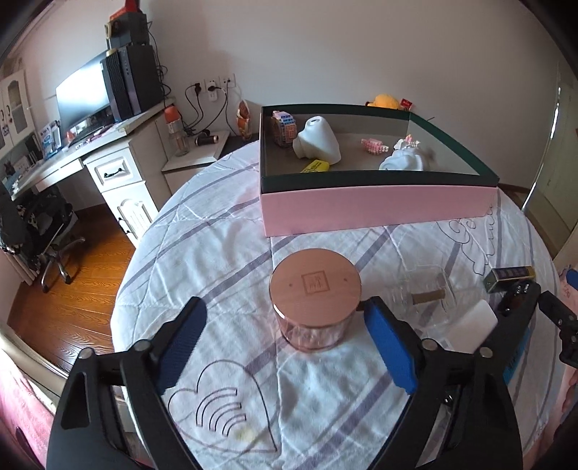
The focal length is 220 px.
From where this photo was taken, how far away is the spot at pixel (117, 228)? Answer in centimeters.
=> 132.6 cm
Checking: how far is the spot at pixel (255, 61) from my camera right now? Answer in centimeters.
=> 90.7 cm
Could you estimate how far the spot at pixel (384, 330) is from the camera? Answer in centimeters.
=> 8.4 cm
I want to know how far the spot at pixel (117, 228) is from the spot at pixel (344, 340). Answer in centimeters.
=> 176.0 cm
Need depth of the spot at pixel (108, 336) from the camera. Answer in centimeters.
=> 79.1 cm
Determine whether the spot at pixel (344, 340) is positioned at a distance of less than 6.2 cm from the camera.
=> no
